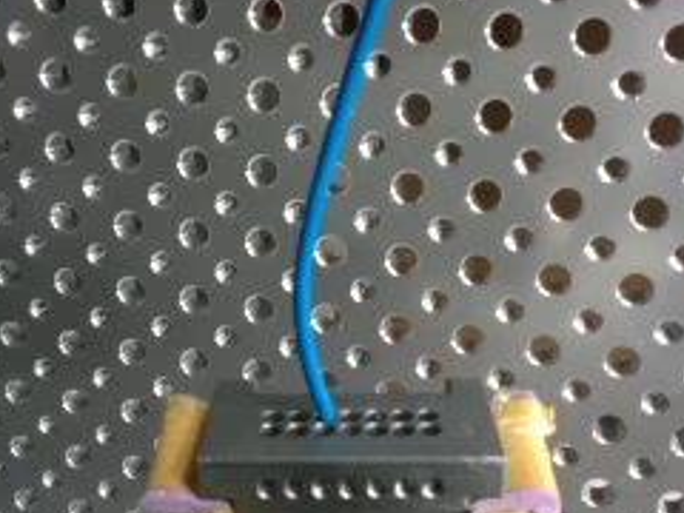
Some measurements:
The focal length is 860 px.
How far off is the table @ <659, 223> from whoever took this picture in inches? 8.3 inches
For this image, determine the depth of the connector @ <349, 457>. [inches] 4.1 inches
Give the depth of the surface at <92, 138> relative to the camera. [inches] 9.4 inches
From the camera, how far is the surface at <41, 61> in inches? 9.2 inches
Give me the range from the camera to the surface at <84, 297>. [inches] 10.0 inches
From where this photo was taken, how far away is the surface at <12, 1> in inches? 9.1 inches
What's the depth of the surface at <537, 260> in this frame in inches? 8.6 inches
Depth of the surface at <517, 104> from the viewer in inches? 8.2 inches
